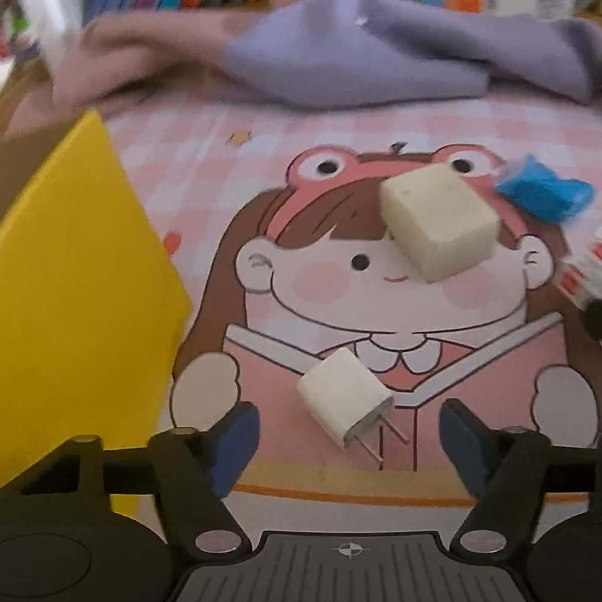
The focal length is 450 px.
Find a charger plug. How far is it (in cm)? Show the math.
Pixel: (344, 404)
Edges: (327, 432), (383, 384)
Apparent span = √((383 − 327)² + (432 − 384)²) = 74 px
True span ≈ 2.8 cm
Depth = focal length × true span / apparent span = 450 × 2.8 / 74 = 17.0 cm
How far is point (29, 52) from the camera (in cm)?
41.9
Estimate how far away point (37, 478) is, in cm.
7.0
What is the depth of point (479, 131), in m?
0.296
